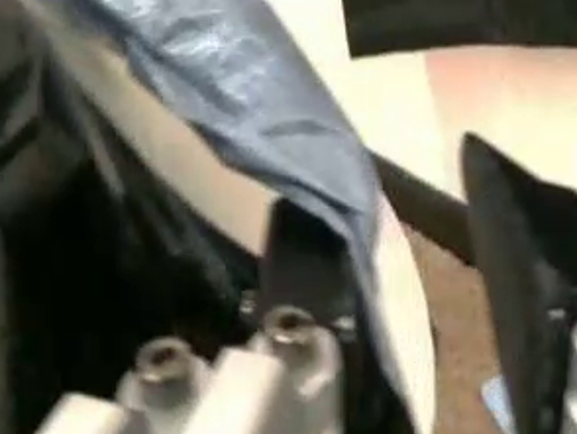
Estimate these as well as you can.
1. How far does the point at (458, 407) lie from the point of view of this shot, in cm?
~48.9 cm.
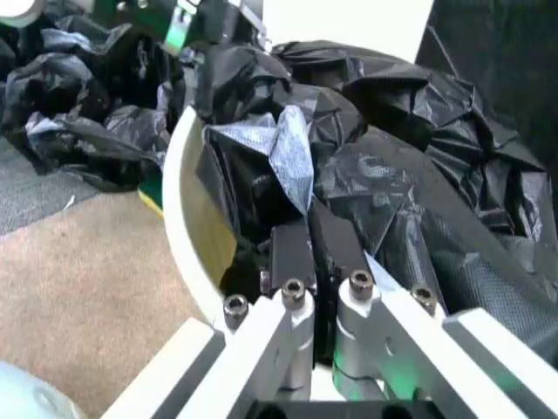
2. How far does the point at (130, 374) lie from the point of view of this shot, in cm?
~46.6 cm.
